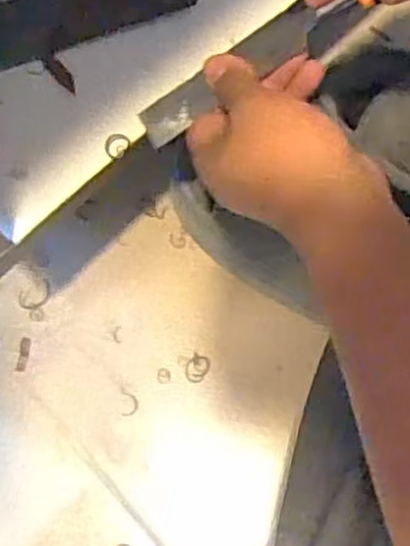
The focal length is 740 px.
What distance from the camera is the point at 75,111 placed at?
43.9 cm

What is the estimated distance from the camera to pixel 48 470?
55.4 centimetres

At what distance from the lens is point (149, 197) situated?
0.598m

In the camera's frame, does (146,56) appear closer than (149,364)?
Yes

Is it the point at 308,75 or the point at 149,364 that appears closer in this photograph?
the point at 308,75

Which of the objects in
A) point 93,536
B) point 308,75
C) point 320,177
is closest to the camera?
point 320,177

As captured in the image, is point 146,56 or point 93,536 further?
point 93,536

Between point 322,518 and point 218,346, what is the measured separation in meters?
0.203

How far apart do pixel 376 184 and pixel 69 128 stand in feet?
0.621

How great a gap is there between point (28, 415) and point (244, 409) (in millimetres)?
161

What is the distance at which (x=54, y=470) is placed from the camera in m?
0.554

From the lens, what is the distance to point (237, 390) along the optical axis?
56.1 centimetres

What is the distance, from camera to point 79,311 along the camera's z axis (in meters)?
0.578

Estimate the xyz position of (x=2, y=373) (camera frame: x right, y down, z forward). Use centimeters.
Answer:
(-15.5, 7.6, 57.1)

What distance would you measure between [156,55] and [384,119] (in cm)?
18.6

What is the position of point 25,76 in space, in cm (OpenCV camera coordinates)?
(-11.2, -12.2, 44.7)

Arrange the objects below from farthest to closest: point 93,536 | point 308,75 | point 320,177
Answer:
1. point 93,536
2. point 308,75
3. point 320,177

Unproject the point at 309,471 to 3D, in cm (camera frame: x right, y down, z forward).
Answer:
(5.7, 10.8, 41.6)

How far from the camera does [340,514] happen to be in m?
0.377

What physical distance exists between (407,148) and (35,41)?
27.1 cm

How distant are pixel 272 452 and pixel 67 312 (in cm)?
18.7

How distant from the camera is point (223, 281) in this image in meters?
0.578

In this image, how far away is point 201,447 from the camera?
551mm
